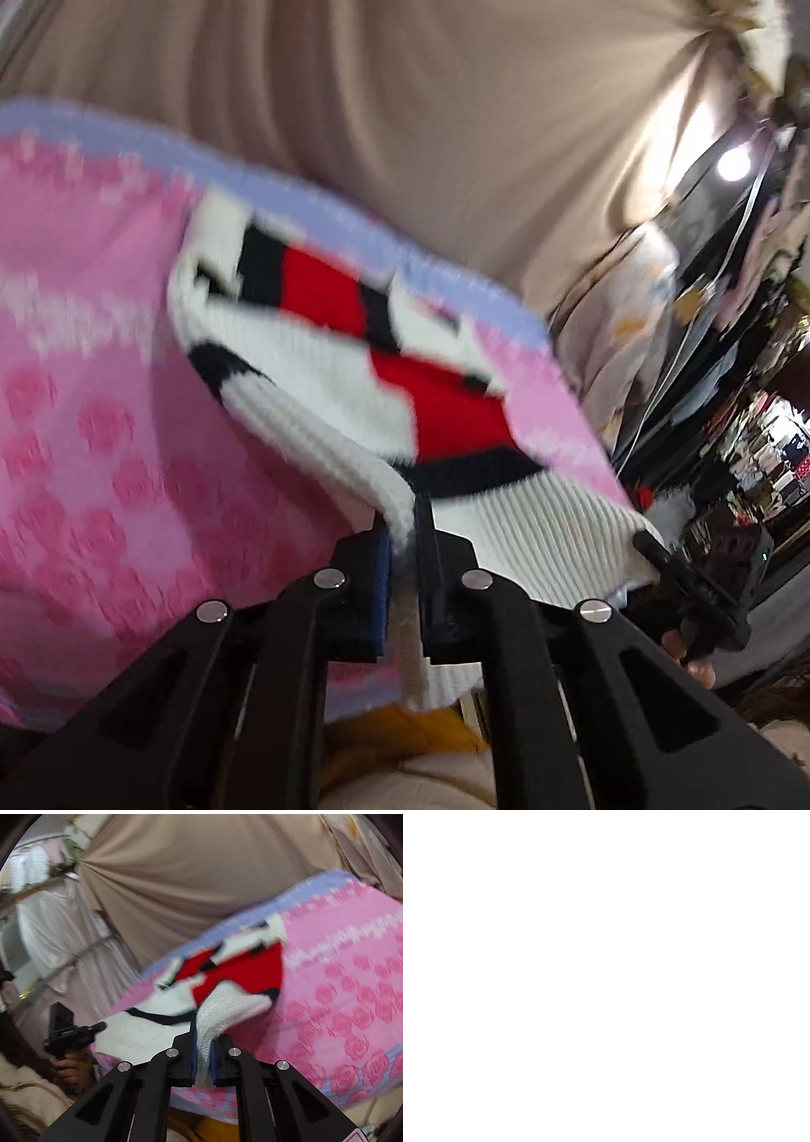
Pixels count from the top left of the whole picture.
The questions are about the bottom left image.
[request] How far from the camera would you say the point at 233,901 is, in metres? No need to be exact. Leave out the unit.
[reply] 0.70
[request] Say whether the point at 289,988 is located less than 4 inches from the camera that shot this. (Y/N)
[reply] N
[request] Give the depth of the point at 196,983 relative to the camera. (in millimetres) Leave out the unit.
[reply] 411
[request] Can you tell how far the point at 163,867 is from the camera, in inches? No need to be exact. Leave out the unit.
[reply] 25
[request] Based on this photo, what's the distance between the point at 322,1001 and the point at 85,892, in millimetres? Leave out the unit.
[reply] 1477
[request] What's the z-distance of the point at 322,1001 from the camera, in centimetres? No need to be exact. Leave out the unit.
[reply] 17
